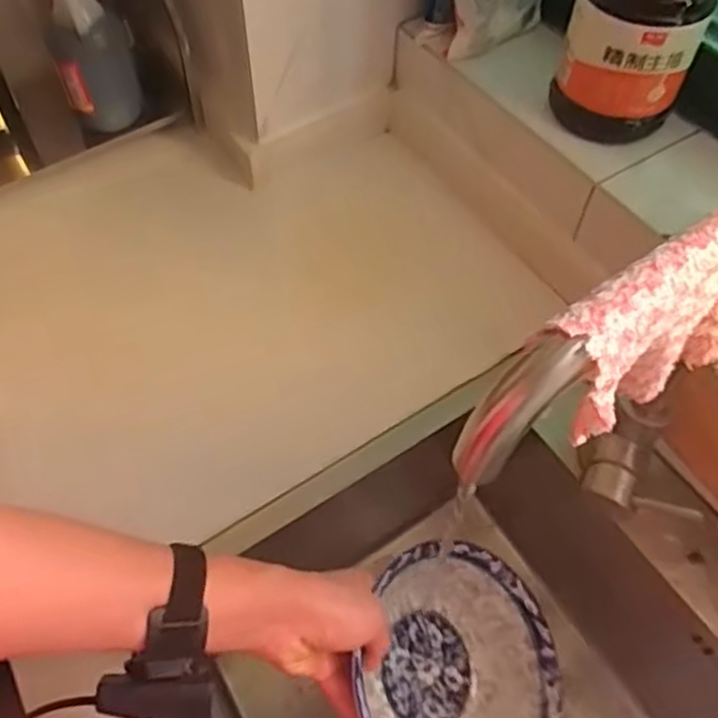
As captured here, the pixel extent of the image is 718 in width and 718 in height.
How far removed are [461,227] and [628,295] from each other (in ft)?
1.82

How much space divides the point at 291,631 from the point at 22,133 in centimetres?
66.9

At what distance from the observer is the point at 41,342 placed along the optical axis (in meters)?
0.82

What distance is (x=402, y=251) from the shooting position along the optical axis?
0.88 meters

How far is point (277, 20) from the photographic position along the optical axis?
0.73 meters

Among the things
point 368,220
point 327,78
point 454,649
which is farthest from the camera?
point 368,220

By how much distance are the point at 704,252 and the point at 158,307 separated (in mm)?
660

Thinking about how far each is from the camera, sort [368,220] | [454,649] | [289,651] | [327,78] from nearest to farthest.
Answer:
[289,651] < [454,649] < [327,78] < [368,220]

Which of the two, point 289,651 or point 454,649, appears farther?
point 454,649

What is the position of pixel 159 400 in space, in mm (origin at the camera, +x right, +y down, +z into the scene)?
(-239, 43, 865)

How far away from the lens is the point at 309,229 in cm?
87.5

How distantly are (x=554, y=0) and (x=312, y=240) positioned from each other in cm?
38.6

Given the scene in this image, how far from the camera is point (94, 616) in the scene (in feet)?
1.38

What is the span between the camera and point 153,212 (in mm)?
846

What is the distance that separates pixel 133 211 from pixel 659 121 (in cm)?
57.4

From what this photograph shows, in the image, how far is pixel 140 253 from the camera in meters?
0.85

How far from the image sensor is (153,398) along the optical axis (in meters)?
0.86

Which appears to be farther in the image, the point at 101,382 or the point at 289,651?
the point at 101,382

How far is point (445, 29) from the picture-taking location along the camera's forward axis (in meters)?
0.77

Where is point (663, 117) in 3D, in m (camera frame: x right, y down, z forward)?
(0.281, -0.230, 0.678)

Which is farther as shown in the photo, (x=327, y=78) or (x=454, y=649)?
(x=327, y=78)

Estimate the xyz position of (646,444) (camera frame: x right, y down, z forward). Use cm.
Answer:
(22.6, 6.1, 61.7)

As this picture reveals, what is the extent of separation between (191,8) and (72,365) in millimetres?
427
